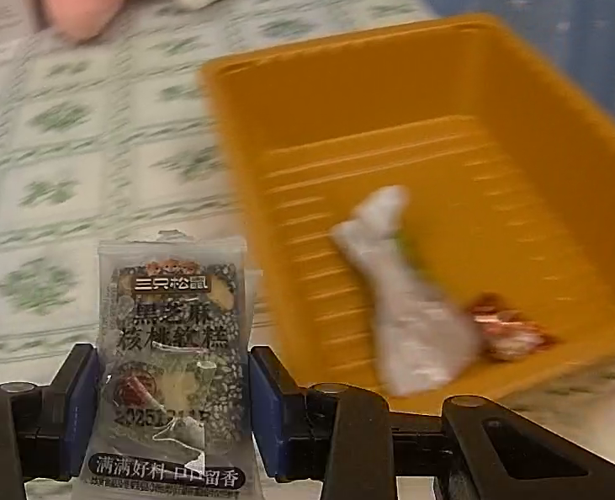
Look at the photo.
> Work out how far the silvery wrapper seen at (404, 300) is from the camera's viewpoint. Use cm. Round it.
30 centimetres
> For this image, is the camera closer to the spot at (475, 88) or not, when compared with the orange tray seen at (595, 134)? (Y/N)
N
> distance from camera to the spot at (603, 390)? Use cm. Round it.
28 centimetres
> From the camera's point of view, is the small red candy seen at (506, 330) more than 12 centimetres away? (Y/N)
Y
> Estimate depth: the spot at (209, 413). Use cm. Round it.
13 centimetres
